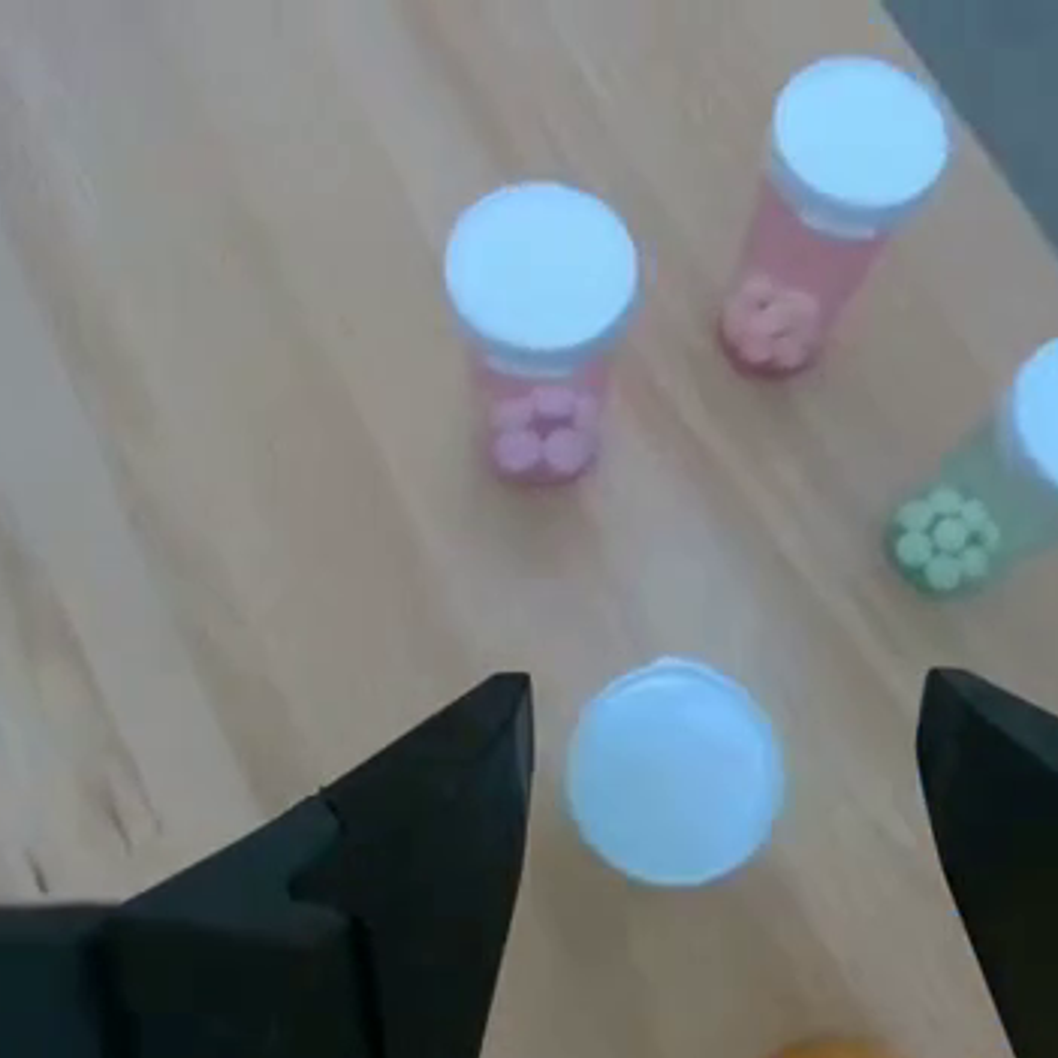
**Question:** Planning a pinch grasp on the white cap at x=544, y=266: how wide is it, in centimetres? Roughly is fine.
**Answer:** 3 centimeters

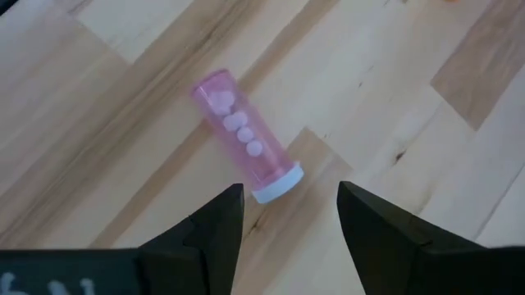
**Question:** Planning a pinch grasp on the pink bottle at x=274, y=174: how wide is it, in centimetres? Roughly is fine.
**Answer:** 2 centimeters

